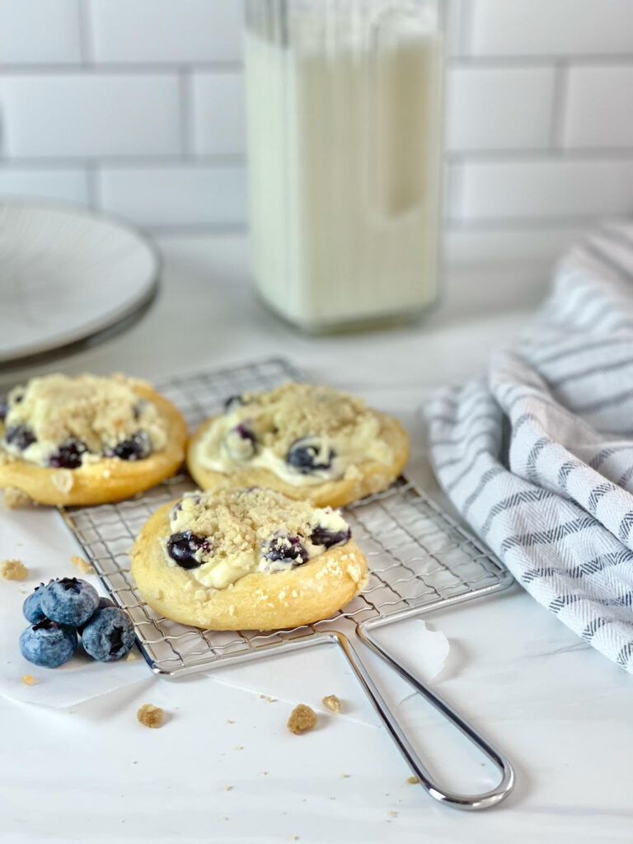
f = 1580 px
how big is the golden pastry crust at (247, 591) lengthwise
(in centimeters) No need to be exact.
7 centimeters.
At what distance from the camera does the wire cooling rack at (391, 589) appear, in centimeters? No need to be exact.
52 centimeters.
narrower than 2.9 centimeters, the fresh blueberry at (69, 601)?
Yes.
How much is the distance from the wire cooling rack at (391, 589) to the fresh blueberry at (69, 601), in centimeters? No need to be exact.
11 centimeters.
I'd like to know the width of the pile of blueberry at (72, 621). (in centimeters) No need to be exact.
3 centimeters.
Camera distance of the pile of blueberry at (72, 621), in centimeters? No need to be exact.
49 centimeters.
